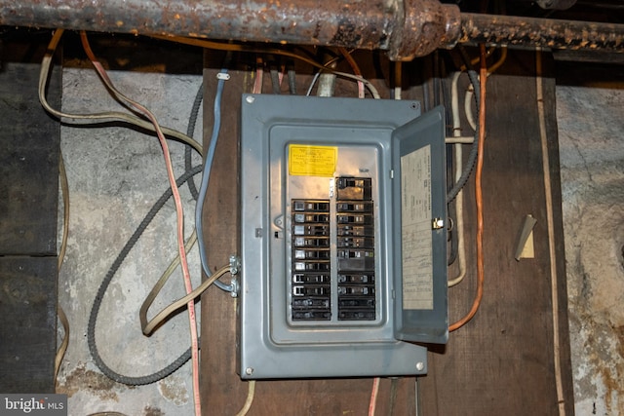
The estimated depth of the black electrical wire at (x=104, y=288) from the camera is 6.7 ft.
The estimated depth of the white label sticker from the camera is 6.2 ft.
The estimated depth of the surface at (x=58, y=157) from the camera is 6.8 ft.
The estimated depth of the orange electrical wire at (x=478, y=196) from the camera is 6.8 ft.
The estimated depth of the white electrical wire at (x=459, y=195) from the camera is 6.9 ft.
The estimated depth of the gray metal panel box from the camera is 6.4 ft.
